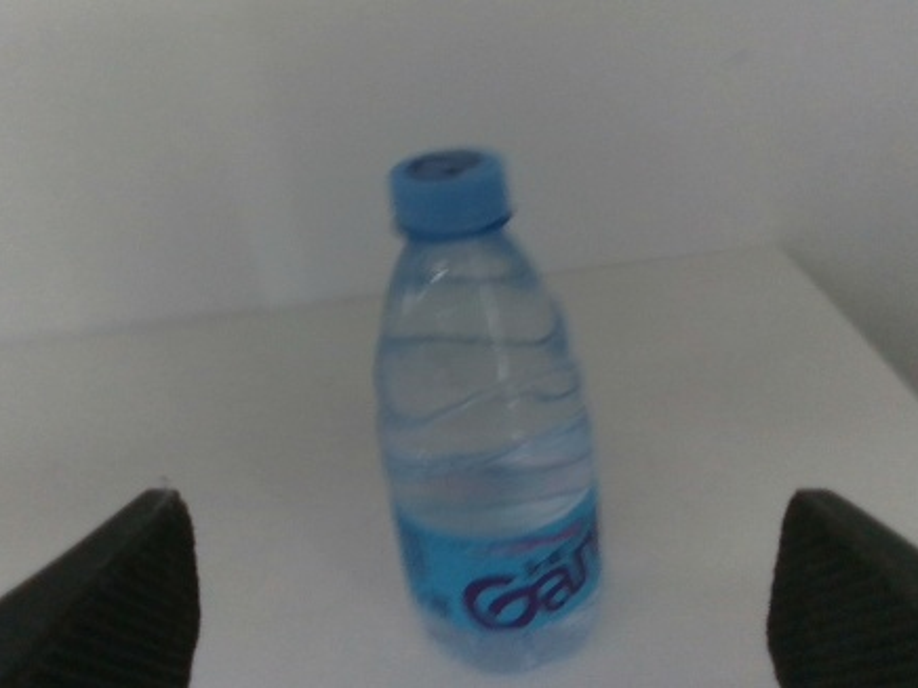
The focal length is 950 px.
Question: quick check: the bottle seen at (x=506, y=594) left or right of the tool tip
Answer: Right.

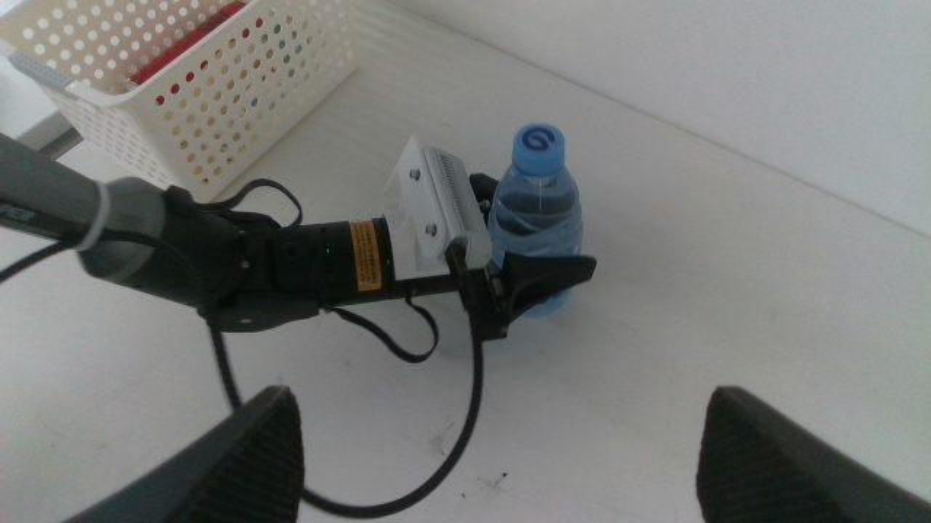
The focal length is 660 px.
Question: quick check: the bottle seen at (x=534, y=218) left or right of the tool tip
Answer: Right.

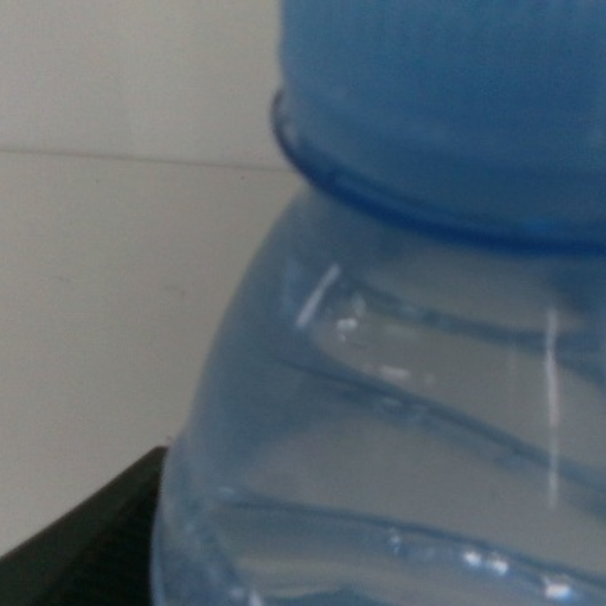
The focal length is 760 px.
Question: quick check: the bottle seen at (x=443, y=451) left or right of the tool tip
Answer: Right.

